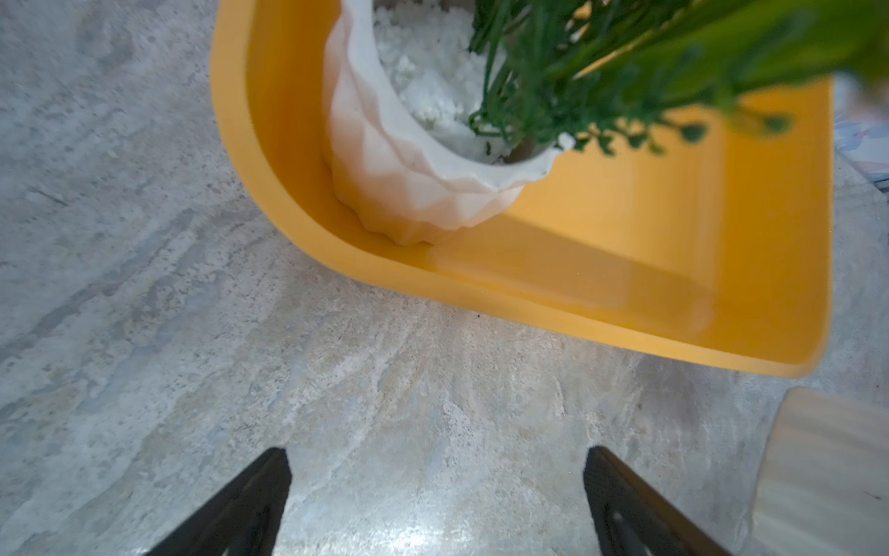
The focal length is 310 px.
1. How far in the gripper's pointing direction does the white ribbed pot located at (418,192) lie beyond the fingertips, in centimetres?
About 4.1 centimetres.
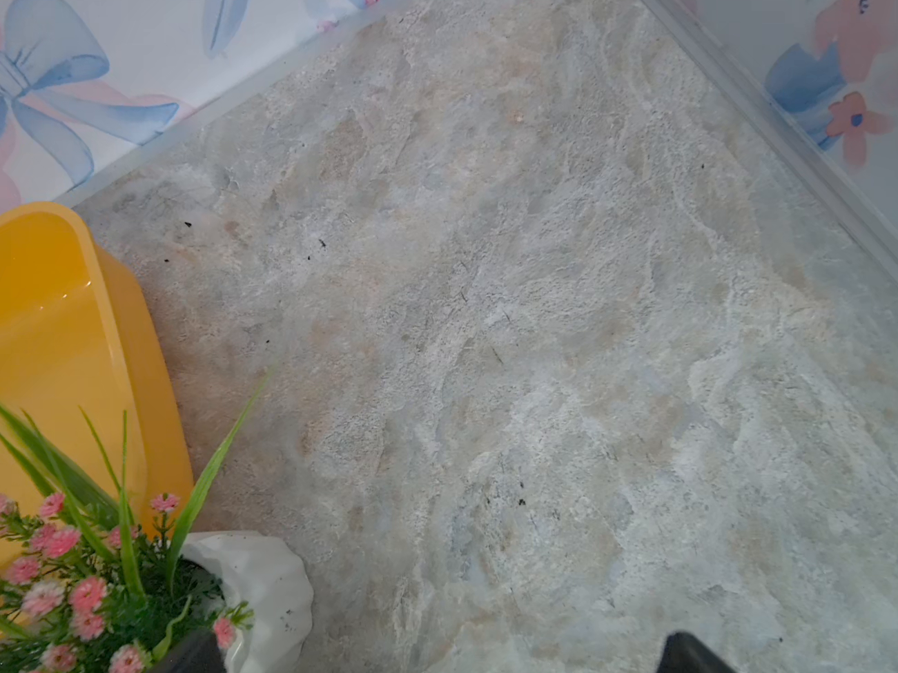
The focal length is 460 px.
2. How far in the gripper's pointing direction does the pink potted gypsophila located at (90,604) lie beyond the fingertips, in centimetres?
About 5.1 centimetres.
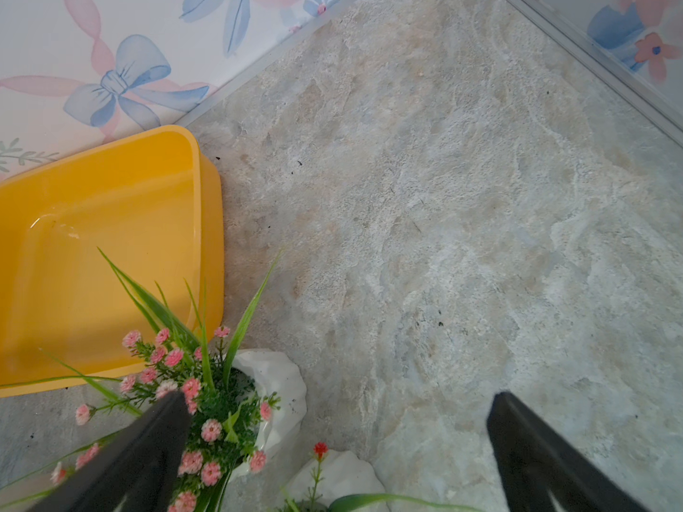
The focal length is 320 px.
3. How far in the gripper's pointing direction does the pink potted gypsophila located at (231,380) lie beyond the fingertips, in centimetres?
About 11.7 centimetres.
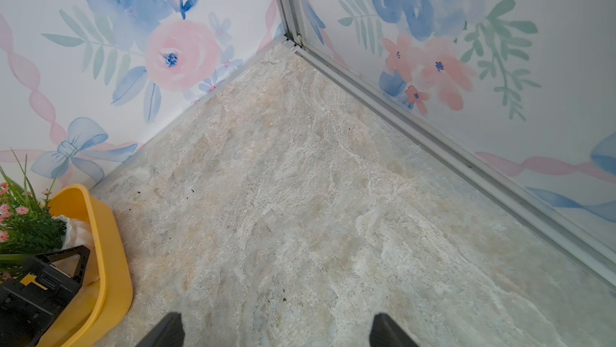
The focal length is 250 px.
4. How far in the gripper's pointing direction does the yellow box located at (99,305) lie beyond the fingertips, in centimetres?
About 15.8 centimetres.
